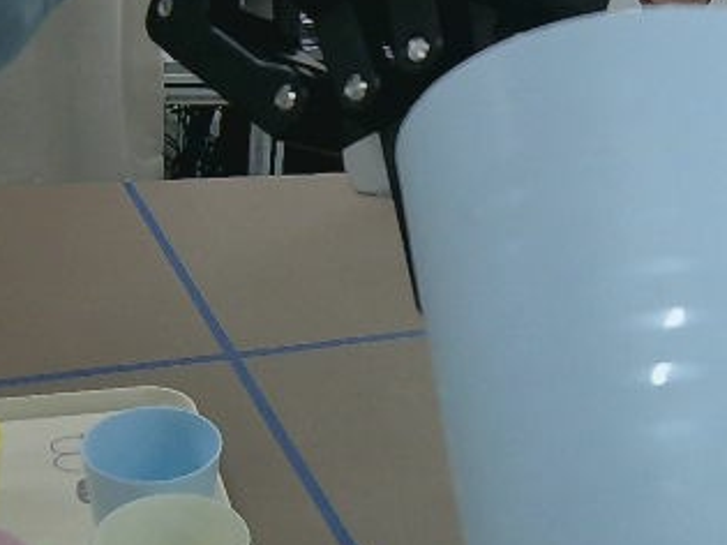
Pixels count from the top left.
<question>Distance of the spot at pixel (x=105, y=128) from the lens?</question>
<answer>roughly 70.1 inches</answer>
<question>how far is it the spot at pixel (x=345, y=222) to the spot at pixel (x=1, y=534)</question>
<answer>roughly 26.5 inches</answer>
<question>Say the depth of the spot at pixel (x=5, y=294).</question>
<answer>roughly 37.6 inches</answer>
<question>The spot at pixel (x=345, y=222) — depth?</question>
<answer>roughly 46.2 inches</answer>
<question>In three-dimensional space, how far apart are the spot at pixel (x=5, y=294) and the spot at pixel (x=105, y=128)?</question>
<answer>roughly 34.2 inches</answer>
